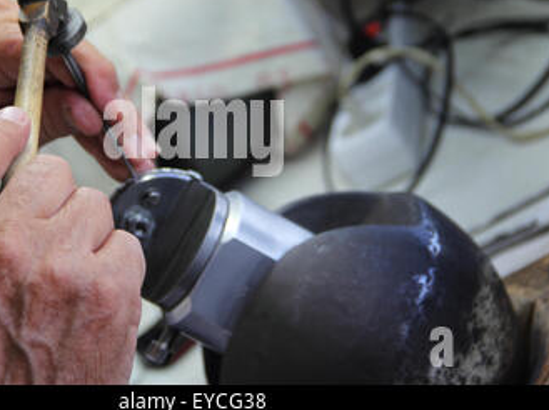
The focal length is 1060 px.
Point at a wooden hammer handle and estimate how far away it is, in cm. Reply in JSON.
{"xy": [30, 90], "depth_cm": 44.6}
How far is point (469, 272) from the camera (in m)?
0.484
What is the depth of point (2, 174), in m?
0.421
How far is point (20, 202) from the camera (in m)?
0.410
